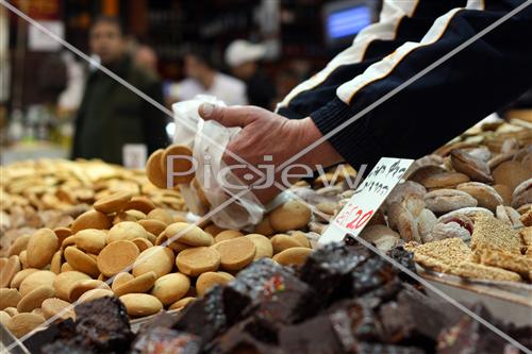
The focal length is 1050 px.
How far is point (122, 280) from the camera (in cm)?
141.9
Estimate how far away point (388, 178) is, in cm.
147.4
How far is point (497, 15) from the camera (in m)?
1.625
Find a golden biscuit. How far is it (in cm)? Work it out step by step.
Pixel: (188, 234)
Endpoints: (166, 229), (213, 240)
Span in pixels = sqrt((213 - 166)^2 + (240 - 229)^2) = 48 px
True span ≈ 6.8 cm
Depth = focal length * true span / span in pixels = 1050 * 6.8 / 48 = 148.8 cm
